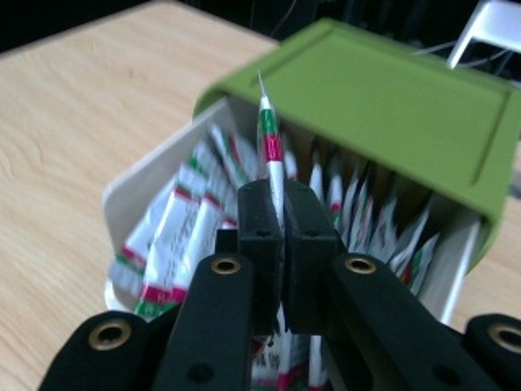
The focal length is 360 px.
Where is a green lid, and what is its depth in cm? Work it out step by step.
Pixel: (425, 118)
Edges: (271, 53), (508, 182)
Apparent size = √((508 - 271)² + (182 - 53)²) = 270 px
True size ≈ 13.9 cm
Distance from the camera = focal length × true size / apparent size = 360 × 13.9 / 270 = 18.5 cm
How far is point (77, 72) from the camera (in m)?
0.414
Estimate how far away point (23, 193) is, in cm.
28.7
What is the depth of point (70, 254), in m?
0.252
